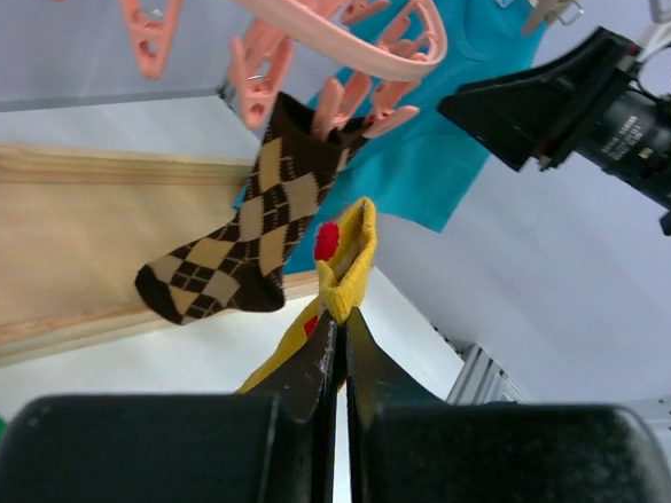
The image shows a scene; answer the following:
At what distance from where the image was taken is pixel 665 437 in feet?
1.499

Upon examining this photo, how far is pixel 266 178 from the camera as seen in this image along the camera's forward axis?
35.6cm

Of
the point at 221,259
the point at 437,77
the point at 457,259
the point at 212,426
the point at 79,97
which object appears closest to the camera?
the point at 212,426

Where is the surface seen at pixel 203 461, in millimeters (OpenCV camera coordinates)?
(-9, 15, 31)

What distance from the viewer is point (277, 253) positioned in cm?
36.9

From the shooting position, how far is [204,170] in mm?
674

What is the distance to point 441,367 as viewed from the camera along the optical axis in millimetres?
772

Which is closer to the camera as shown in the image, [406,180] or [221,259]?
[221,259]

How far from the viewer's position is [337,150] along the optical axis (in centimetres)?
30.2

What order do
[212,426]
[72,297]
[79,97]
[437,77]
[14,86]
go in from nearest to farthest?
[212,426]
[72,297]
[437,77]
[14,86]
[79,97]

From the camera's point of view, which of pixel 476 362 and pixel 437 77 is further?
pixel 476 362

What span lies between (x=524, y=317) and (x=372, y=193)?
445mm

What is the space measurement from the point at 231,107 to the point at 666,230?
810mm

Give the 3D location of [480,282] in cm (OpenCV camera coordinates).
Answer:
(26.8, 5.8, 82.6)

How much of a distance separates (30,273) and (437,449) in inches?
21.37

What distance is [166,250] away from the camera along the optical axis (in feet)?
1.918

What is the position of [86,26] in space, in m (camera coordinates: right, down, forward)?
(-0.337, -0.304, 0.614)

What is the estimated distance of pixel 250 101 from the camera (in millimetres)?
264

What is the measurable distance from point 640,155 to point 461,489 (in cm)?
36.3

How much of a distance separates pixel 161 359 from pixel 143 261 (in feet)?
0.425

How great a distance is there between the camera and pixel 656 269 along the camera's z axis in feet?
2.216

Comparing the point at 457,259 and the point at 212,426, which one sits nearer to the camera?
the point at 212,426

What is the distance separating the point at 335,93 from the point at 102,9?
1.683ft
